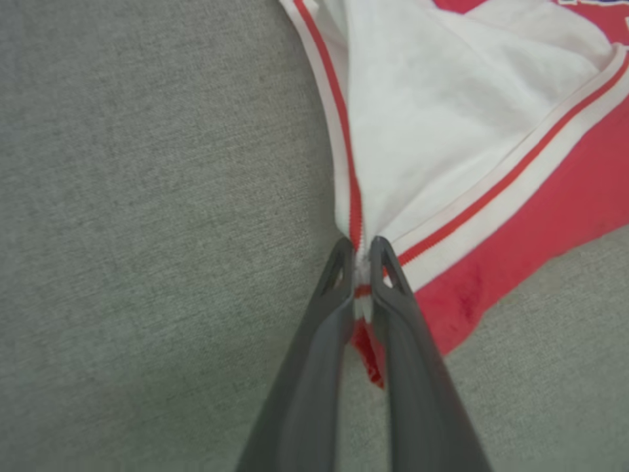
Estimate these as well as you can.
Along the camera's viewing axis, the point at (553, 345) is 13.4 cm out.
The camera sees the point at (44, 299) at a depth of 11.9 cm.
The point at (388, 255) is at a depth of 9.2 cm.
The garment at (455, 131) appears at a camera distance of 12.2 cm.
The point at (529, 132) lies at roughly 12.5 cm from the camera.
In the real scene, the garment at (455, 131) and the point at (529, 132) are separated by 3.6 cm, point to point.
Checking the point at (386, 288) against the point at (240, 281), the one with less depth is the point at (386, 288).
